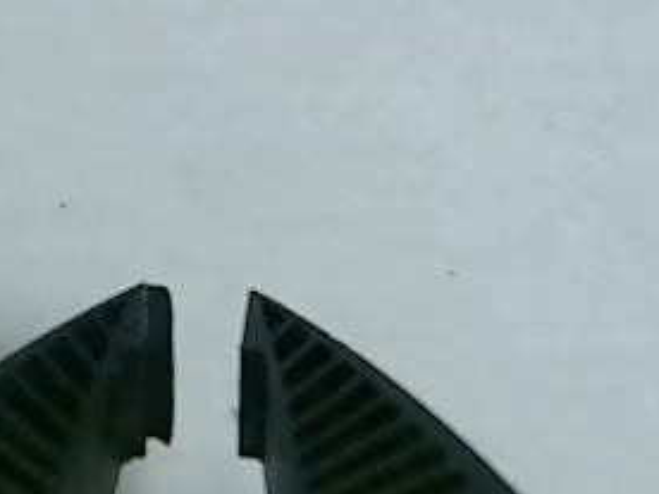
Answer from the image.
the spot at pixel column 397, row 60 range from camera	6.6 inches
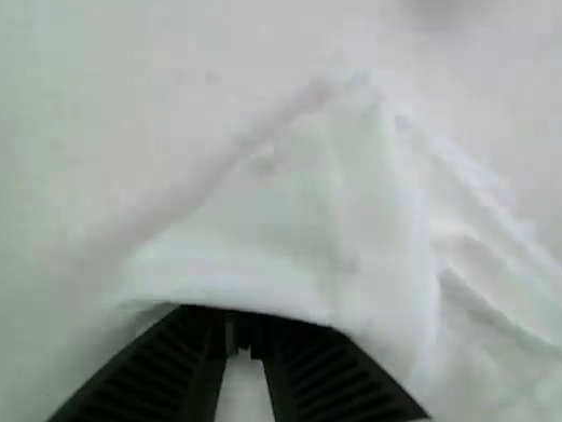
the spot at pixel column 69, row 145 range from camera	5.5 inches
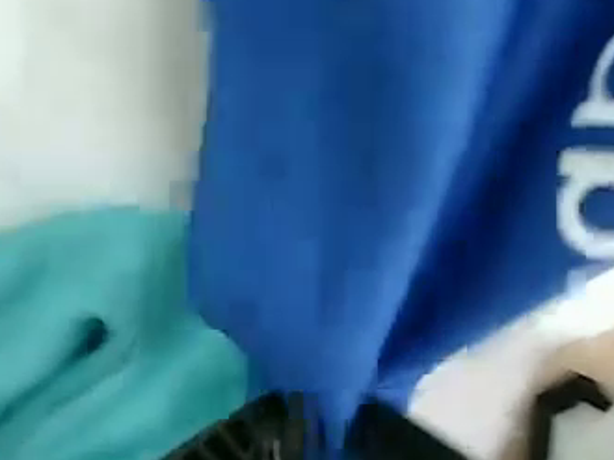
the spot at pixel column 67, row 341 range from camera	6.9 inches
